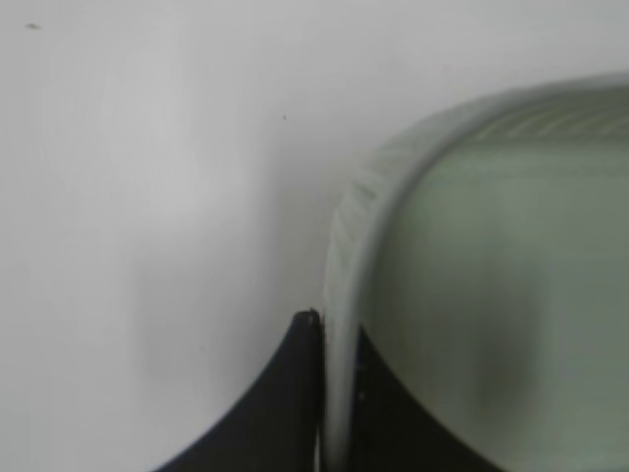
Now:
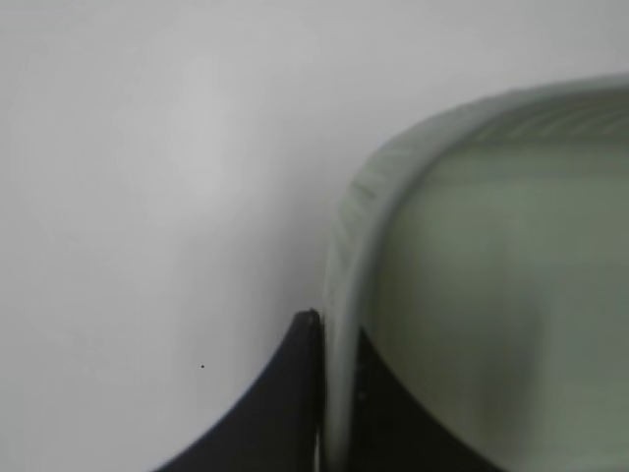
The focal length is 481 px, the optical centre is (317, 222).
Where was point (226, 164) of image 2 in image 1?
[163, 299]
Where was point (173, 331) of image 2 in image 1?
out of view
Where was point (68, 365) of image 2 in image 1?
out of view
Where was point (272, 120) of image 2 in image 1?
[220, 241]
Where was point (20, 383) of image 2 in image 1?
out of view
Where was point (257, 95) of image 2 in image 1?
[199, 212]
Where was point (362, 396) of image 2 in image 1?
on the gripper
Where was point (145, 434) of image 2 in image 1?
out of view
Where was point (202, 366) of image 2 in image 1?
out of view
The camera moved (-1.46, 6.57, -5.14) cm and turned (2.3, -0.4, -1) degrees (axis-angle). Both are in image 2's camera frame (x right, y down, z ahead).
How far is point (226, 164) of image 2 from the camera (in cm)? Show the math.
In image 1: (163, 299)
Lens distortion: small
Without the rotation = (163, 299) rotated by (-2.3, 0.4, 1) degrees = (164, 316)
Shift in y = 316 - 164 = 152 px
Pixels from centre = 316 - 222 = 94 px
Depth = (focal length * move down - pixels from centre * move ahead) / shift = (481 * 6.57 - 94 * (-5.14)) / 152 = (3160.17 - (-483.16)) / 152 = 3643.33 / 152 = 24.0 cm
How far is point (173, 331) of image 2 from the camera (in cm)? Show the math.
In image 1: out of view, so can't triangulate
Estimated depth ~ 24.7 cm
